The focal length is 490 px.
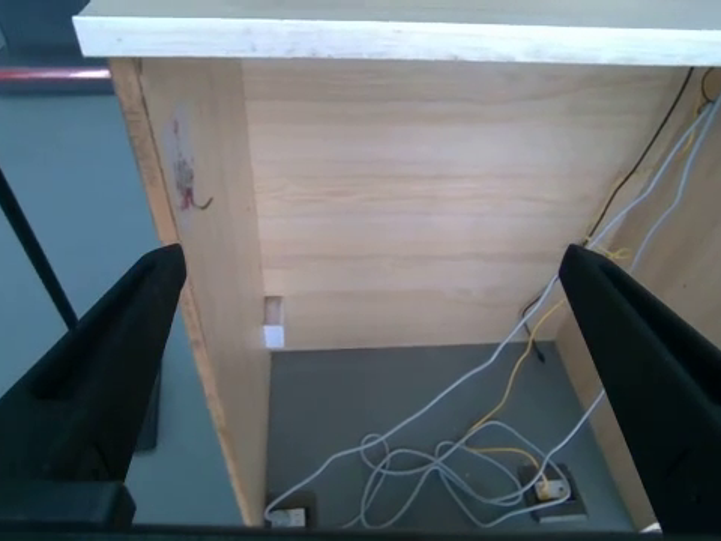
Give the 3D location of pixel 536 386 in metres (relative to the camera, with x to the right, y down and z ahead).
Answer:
(0.423, 0.284, 1.230)

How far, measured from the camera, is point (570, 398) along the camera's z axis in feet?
3.99

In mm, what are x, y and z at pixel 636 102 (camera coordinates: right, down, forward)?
(458, -277, 873)

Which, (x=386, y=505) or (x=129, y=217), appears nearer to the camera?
(x=386, y=505)

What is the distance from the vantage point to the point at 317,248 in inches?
39.94

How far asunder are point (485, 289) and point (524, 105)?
0.44 meters

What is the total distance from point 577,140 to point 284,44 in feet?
2.59

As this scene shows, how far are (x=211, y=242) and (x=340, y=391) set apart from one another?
0.79m

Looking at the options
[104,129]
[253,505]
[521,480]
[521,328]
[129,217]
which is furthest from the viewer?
[104,129]

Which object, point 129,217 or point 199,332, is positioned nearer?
point 199,332

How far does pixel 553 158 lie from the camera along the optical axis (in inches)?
36.79

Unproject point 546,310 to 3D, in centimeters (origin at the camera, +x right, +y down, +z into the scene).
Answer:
(44.4, 10.0, 123.3)

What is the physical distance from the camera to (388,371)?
1227mm

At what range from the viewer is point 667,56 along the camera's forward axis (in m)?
0.28

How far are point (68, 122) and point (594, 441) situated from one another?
6.299ft

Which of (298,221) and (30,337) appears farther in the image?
(30,337)

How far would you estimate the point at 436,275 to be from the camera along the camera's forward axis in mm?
1114

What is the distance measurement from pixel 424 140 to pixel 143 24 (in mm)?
675

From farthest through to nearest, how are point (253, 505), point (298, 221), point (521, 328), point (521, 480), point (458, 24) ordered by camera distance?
point (521, 328) > point (521, 480) > point (298, 221) > point (253, 505) > point (458, 24)

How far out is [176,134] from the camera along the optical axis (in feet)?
1.17

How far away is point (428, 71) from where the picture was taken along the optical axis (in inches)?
31.24

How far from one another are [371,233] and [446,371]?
0.44 metres

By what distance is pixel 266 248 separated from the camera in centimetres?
99.5
